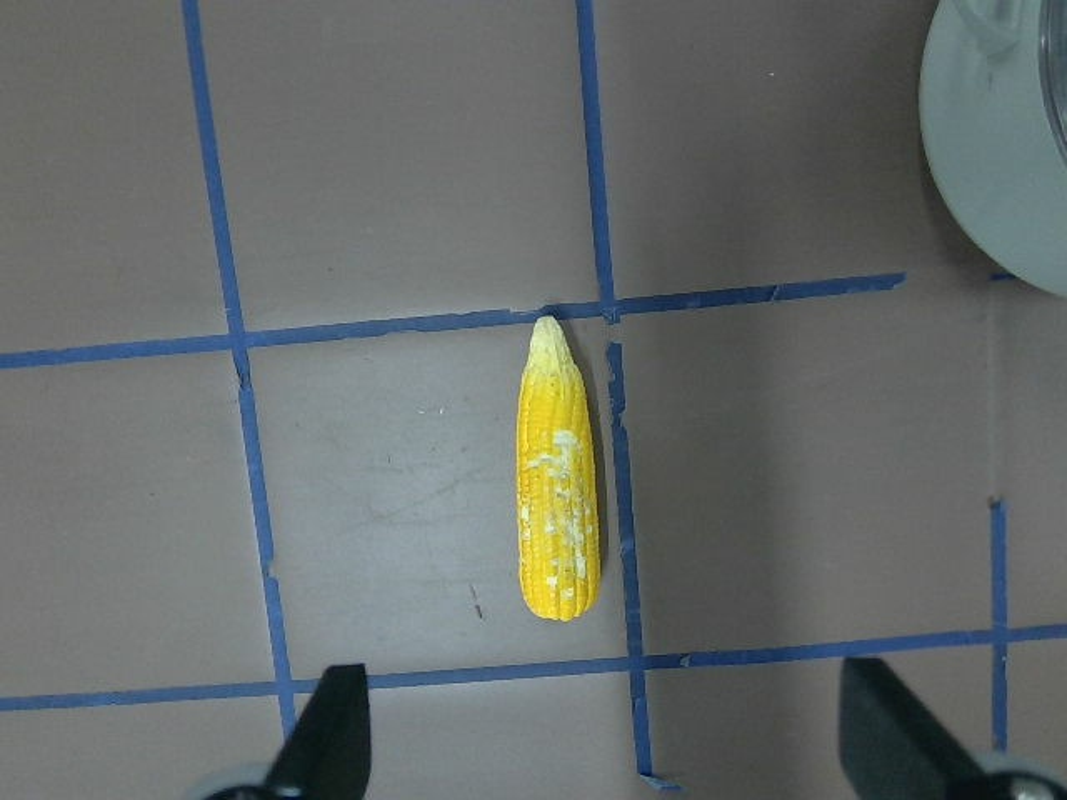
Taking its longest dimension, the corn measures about eighteen centimetres.
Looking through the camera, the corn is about forty-four centimetres away.
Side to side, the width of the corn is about five centimetres.
